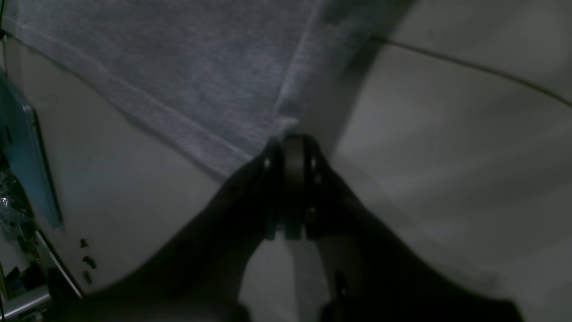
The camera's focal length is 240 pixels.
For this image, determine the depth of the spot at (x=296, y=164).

0.089 m

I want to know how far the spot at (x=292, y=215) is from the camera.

0.092 m

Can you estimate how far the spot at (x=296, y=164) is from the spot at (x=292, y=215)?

0.020 m

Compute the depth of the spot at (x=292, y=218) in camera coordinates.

0.092 m

